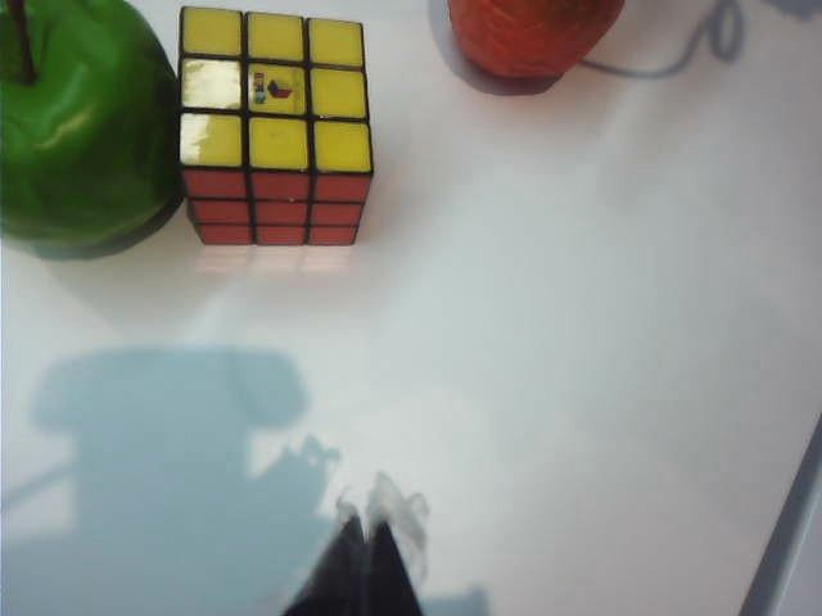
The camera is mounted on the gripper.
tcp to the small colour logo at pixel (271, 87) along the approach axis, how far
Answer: 0.124m.
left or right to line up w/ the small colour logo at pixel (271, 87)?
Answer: Left.
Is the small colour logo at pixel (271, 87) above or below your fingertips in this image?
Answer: Above.
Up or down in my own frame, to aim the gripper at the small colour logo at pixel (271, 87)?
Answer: Up.
